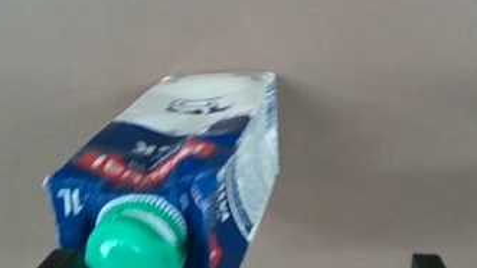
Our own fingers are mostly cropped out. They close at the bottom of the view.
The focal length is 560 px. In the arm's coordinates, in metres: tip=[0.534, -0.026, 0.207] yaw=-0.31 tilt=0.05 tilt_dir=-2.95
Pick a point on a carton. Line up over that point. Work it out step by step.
Carton: pixel (177, 192)
Where the gripper would land: (283, 109)
Gap right in the image ≈ -0.029 m
Gap up in the image ≈ 0.011 m, ignoring height (the point only appears below the landing spot because of the viewpoint)
Image right, in the arm's axes = (cos(yaw), sin(yaw)) = (cos(-0.31), sin(-0.31)) = (0.952, -0.305)
Image up, in the arm's axes = (-sin(yaw), cos(yaw)) = (0.305, 0.952)
Move = gap right · image right + gap up · image up = -0.029 · (0.952, -0.305) + 0.011 · (0.305, 0.952) = (-0.024, 0.019) m
Target = tip + move = (0.534, -0.026) + (-0.024, 0.019) = (0.510, -0.007) m
Distance to move = √((-0.024)² + 0.019²) = 0.031 m
Lined up already (within 0.02 m)? 0.031 ≥ 0.02, so no
